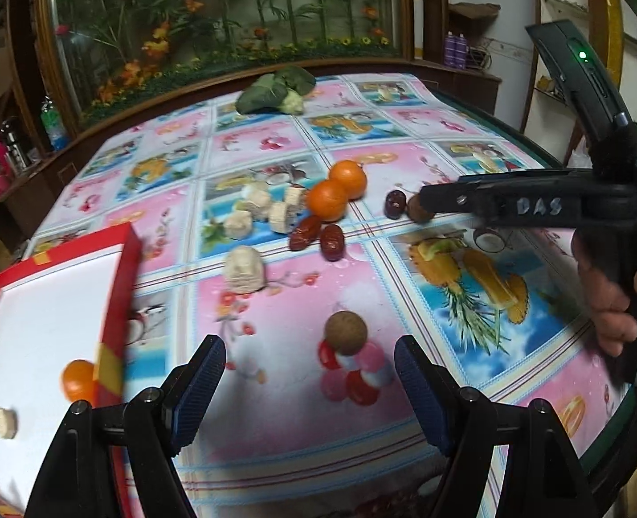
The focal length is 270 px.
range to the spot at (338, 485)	92 millimeters
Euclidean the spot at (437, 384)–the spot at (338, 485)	69 millimeters
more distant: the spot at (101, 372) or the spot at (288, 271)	The spot at (288, 271)
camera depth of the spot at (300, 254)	192 millimeters
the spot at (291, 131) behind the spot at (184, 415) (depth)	285 millimeters
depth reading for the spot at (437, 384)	76 millimeters
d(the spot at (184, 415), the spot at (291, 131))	362 millimeters
